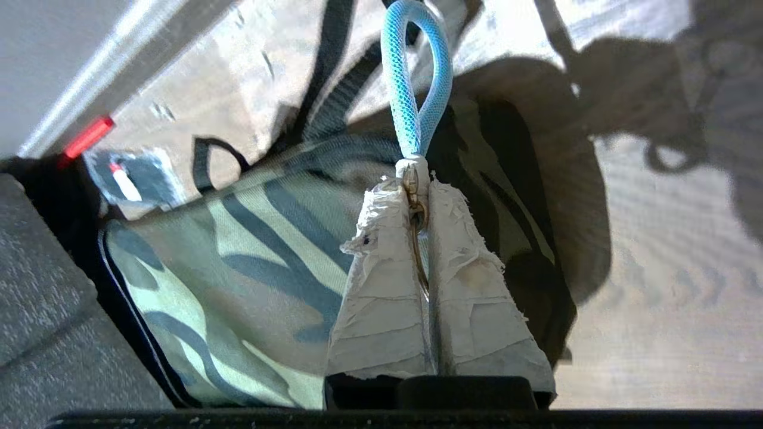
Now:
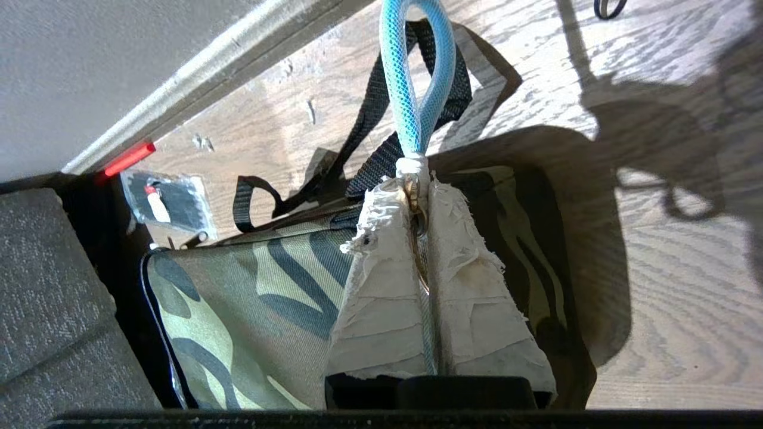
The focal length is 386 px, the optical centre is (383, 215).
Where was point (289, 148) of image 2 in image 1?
[251, 108]
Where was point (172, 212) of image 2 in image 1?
[141, 189]
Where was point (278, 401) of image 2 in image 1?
[256, 366]
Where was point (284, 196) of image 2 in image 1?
[251, 161]
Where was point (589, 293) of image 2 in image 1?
[567, 230]
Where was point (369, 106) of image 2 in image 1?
[326, 52]
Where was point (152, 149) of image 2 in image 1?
[111, 124]
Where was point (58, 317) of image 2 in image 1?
[36, 305]
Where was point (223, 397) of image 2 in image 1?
[202, 366]
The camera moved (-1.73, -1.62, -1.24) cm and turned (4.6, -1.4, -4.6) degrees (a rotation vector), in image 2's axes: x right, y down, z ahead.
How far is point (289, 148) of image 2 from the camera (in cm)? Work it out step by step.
Match in image 1: (251, 108)
Lens distortion: small
Without the rotation = (251, 108) rotated by (-4.6, 1.4, 4.6) degrees = (271, 132)
Disparity in x = 271 − 289 = -18 px
Pixels from centre = 271 − 383 = -112 px
Depth = (focal length × move right − pixels from centre × move ahead) ÷ disparity = (386 × (-1.73) − (-112) × (-1.24)) ÷ (-18) = (-667.78 − 138.88) ÷ (-18) = -806.66 ÷ (-18) = 44.8 cm
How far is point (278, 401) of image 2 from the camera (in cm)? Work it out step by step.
Match in image 1: (256, 366)
Lens distortion: small
Without the rotation = (256, 366) rotated by (-4.6, 1.4, 4.6) degrees = (249, 391)
Disparity in x = 249 − 278 = -29 px
Pixels from centre = 249 − 383 = -134 px
Depth = (focal length × move right − pixels from centre × move ahead) ÷ disparity = (386 × (-1.73) − (-134) × (-1.24)) ÷ (-29) = (-667.78 − 166.16) ÷ (-29) = -833.94 ÷ (-29) = 28.8 cm
